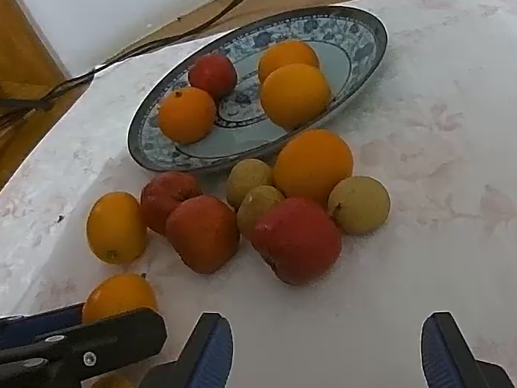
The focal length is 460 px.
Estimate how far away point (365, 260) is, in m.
0.179
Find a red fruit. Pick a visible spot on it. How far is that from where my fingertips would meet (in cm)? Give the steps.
Where the fingertips would meet: pixel (331, 333), depth ≈ 12.9 cm
Red fruit: pixel (297, 237), depth ≈ 16.3 cm
Ahead = object depth - fingertip depth = 16.3 - 12.9 = 3.4 cm
Right of the fingertips ≈ -1.2 cm
Down from the fingertips ≈ -2.5 cm
Distance = √(ahead² + right² + down²) = √(3.4² + (-1.2)² + (-2.5)²) = 4.4 cm
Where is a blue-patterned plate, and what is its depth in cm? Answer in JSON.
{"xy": [347, 37], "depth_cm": 29.4}
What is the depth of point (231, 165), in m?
0.225
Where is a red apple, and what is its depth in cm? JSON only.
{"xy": [213, 71], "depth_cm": 28.3}
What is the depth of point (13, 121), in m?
0.504
